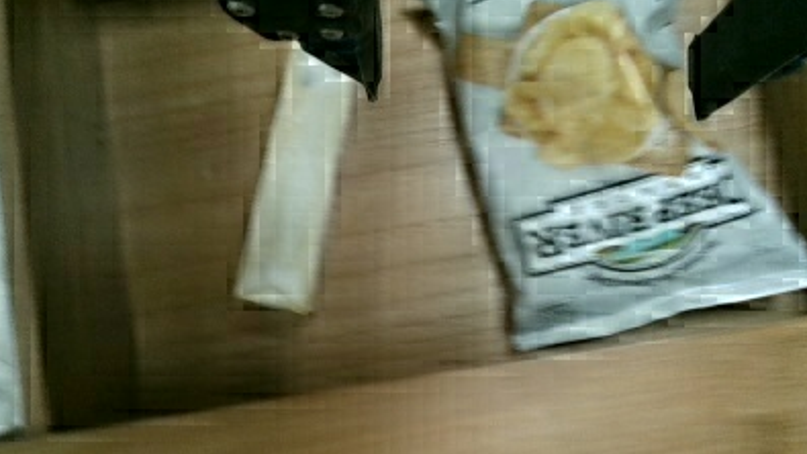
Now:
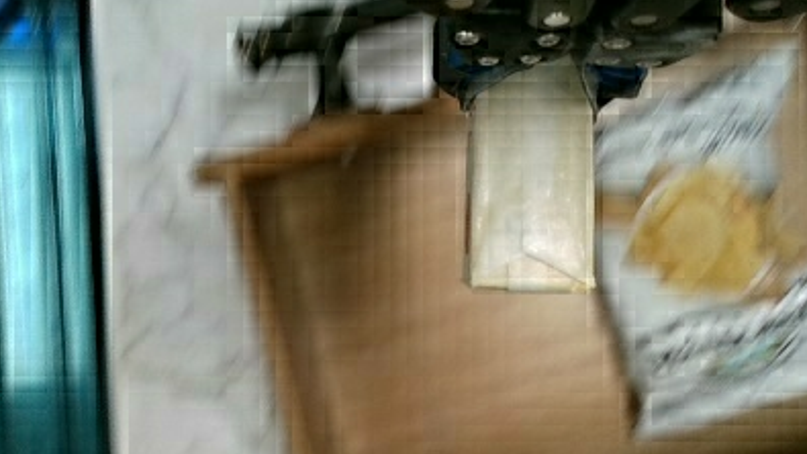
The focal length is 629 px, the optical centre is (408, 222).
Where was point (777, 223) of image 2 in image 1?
[681, 97]
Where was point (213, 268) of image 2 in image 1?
hidden
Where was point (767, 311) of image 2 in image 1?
[662, 192]
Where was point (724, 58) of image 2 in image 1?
out of view
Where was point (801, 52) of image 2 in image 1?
out of view
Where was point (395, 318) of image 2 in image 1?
[217, 185]
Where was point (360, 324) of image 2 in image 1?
[172, 187]
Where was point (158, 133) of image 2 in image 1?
out of view
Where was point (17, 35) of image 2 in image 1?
out of view
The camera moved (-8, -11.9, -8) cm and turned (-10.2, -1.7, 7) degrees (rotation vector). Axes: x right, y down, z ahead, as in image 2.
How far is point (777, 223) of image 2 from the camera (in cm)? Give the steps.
Same point in image 1: (681, 97)
Lens distortion: small
With the camera's turn undone = (681, 97) rotated by (10.2, 1.7, -7) degrees = (695, -64)
Disparity in y = -64 - 223 = -287 px
Pixels from centre = -64 - 222 = -286 px
Depth = (focal length * move down - pixels from centre * move ahead) / disparity = (629 * (-11.9) - (-286) * (-8)) / (-287) = (-7485.1 - 2288) / (-287) = -9773.1 / (-287) = 34.1 cm
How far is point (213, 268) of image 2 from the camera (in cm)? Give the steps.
Same point in image 1: hidden, so can't triangulate
Depth ≈ 41.2 cm
